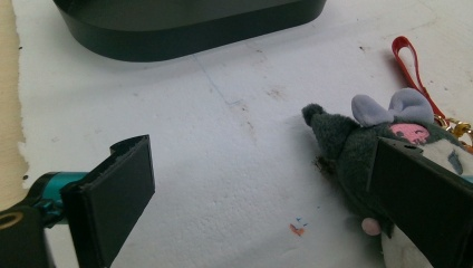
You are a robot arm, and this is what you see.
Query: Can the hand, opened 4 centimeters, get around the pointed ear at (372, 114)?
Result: Yes.
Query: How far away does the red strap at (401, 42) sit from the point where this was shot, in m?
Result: Its depth is about 0.243 meters.
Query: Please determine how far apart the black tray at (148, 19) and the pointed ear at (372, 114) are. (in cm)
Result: About 22.1 centimeters, straight-line.
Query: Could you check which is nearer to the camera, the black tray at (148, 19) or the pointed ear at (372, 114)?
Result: The closer one is the pointed ear.
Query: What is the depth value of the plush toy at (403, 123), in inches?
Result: Approximately 5.5 inches.
